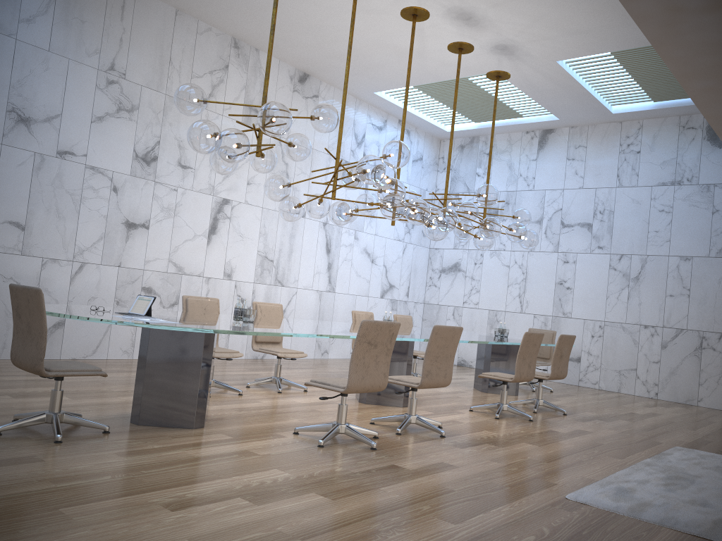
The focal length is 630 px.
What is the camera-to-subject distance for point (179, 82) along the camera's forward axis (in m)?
9.00

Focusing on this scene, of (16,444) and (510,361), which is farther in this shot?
(510,361)

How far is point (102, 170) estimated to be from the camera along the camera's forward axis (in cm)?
818

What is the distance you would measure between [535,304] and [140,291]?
750cm

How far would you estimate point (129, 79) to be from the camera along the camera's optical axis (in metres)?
8.41

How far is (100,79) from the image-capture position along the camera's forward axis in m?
8.11

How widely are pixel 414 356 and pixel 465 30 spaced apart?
4.75 metres

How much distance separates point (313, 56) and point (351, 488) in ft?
26.2

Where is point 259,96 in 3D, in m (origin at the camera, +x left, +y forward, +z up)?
(1.65, 10.13, 2.82)

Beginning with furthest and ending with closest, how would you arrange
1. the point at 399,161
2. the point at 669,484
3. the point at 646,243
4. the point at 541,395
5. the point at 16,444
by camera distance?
the point at 646,243 → the point at 541,395 → the point at 399,161 → the point at 669,484 → the point at 16,444

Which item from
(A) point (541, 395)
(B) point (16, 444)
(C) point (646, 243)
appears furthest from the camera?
(C) point (646, 243)

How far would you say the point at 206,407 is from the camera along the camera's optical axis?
4959mm

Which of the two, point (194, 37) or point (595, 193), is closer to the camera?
point (194, 37)

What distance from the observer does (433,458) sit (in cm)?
476

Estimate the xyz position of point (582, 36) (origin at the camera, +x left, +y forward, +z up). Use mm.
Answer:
(-2981, 8433, 3152)

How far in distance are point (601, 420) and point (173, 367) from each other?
17.5 ft

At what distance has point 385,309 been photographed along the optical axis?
42.6ft

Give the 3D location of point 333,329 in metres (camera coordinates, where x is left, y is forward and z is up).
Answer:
(0.27, 6.00, -0.57)

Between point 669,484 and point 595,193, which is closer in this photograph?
point 669,484

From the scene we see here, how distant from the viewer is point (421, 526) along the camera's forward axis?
10.6ft

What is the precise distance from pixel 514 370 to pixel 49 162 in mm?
6850

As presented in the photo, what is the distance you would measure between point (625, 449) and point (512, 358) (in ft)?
10.8

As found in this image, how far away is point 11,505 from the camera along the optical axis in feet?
9.61
